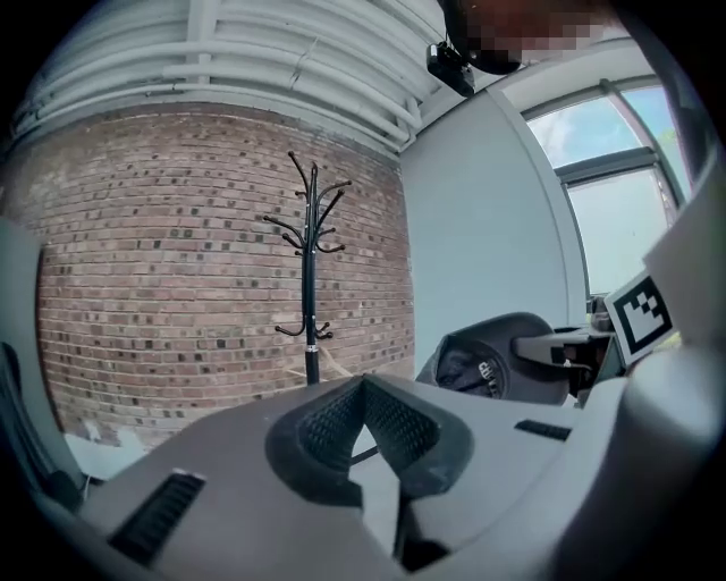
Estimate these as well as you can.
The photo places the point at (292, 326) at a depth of 34.4 inches.
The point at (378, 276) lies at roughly 49.1 inches from the camera.
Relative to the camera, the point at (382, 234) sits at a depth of 51.8 inches.
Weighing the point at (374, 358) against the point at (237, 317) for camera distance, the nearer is the point at (237, 317).
